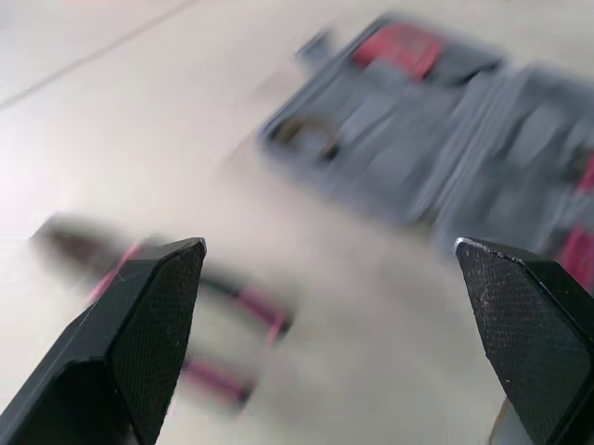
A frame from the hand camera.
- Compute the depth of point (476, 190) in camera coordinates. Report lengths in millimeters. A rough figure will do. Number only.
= 233
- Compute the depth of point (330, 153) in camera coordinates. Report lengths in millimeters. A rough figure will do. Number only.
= 248
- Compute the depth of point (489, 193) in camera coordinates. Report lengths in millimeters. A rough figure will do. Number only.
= 234
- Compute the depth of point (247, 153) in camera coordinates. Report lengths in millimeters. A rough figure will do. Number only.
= 253
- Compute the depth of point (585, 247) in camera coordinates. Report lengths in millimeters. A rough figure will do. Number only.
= 207
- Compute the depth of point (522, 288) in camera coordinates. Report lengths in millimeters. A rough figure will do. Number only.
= 73
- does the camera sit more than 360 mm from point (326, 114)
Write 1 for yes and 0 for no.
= 0
